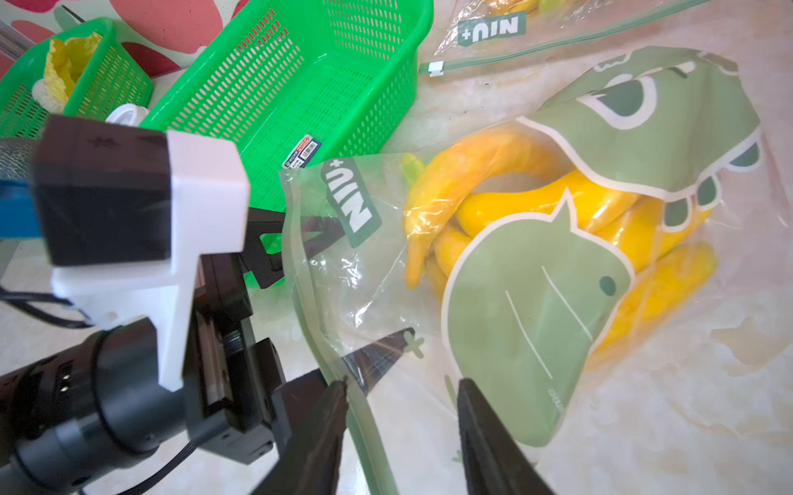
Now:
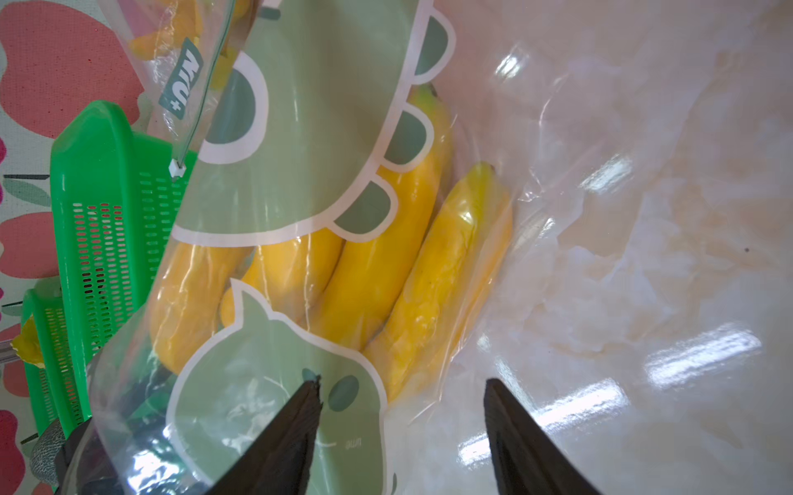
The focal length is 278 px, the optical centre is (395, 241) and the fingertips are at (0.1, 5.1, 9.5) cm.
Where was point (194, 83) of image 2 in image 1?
[501, 37]
